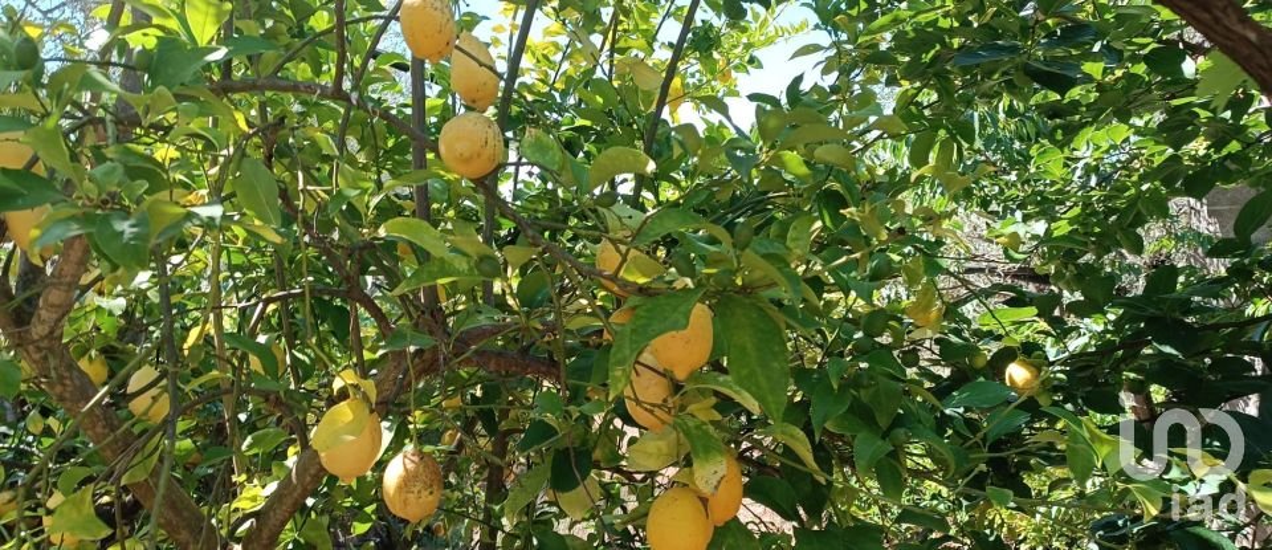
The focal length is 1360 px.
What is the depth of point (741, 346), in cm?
112.8
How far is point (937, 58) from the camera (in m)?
1.88
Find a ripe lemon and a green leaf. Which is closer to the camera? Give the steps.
Ripe lemon: pixel (349, 440), depth ≈ 132.4 cm
Green leaf: pixel (754, 351), depth ≈ 112.3 cm
Compare the depths: 112.3 < 132.4
Closer: green leaf
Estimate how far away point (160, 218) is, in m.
1.03
